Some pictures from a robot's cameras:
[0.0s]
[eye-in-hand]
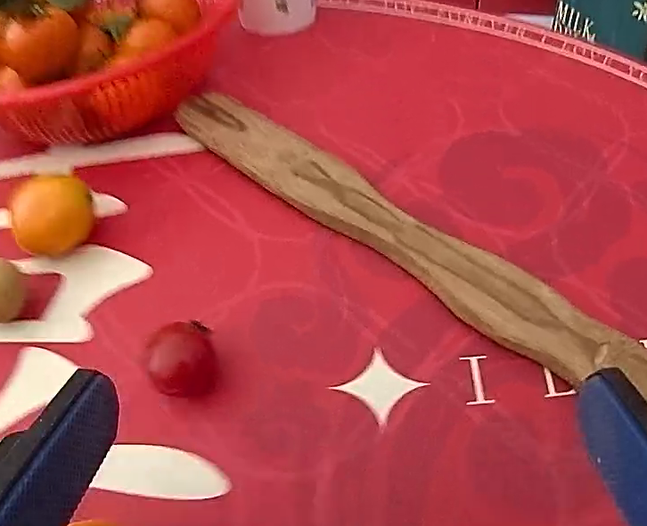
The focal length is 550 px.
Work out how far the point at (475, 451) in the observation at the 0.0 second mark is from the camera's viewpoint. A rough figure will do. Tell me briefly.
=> The point at (475, 451) in the observation at the 0.0 second mark sits about 156 millimetres away.
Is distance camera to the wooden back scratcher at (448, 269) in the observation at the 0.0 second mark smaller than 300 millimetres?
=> Yep.
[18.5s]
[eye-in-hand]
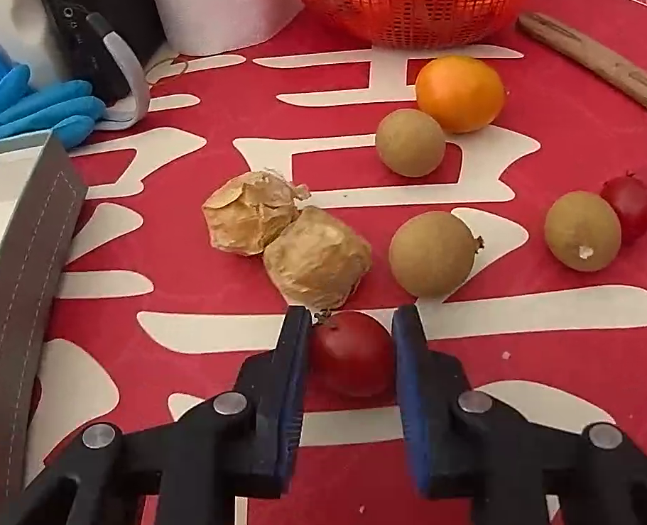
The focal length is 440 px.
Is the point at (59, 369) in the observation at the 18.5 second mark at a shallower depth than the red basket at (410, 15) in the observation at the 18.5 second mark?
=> Yep.
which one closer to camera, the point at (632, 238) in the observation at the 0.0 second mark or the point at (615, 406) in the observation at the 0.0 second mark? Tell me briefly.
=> That would be the point at (615, 406) in the observation at the 0.0 second mark.
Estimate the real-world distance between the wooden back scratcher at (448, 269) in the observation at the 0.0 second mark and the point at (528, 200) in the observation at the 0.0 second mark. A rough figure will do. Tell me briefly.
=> My estimate is 63 millimetres.
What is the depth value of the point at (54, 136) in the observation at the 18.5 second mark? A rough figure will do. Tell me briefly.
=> 144 millimetres from the camera.
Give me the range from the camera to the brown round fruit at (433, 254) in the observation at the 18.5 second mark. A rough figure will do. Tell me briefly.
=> Its depth is about 120 millimetres.
